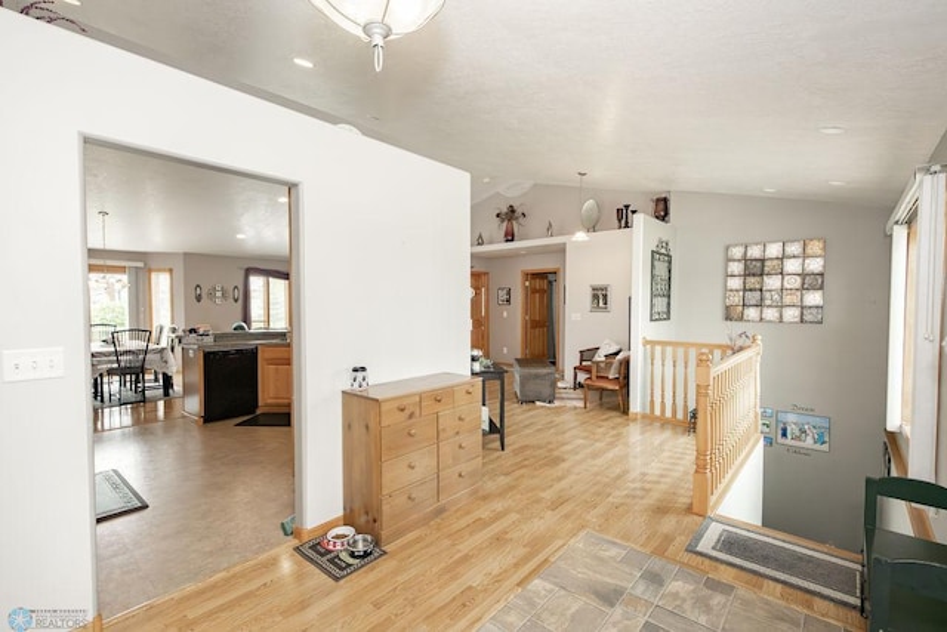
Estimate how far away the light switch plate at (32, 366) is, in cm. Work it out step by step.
Edge pixels: (1, 366), (64, 362)
Physical span ~ 24.1 cm
Span in pixels = sqrt((64 - 1)**2 + (366 - 362)**2) = 63 px
Focal length ~ 450 px
Distance from the camera = focal length * physical span / span in pixels = 450 * 24.1 / 63 = 172.1 cm
